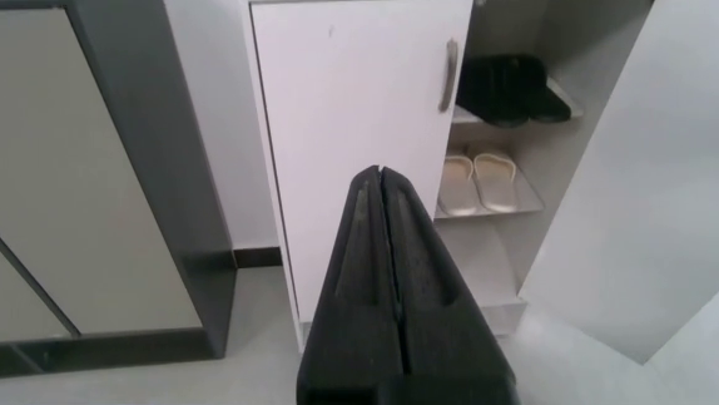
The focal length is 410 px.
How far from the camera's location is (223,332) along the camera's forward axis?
0.928 metres

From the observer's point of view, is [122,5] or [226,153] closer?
[122,5]

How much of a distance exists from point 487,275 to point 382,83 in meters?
0.595

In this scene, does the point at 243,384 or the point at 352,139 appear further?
the point at 243,384

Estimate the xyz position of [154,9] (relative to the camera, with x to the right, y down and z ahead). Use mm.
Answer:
(-313, -294, 616)

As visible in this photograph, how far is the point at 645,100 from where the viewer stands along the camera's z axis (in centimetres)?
55.2

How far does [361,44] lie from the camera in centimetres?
45.9

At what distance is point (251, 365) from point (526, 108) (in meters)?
0.765

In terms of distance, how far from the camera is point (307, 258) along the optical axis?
69.6 cm

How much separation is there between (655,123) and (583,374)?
633 mm

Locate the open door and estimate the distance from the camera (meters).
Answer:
(649, 182), 0.602 meters

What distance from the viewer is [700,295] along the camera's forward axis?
640 millimetres

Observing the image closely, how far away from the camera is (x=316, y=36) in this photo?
1.458 ft

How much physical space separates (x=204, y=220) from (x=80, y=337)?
33.4 cm

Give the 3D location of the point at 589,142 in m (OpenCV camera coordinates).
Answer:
(0.340, -0.089, 0.624)

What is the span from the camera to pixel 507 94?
64.8 cm

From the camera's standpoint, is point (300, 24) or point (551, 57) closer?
point (300, 24)

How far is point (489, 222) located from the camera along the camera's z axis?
40.74 inches
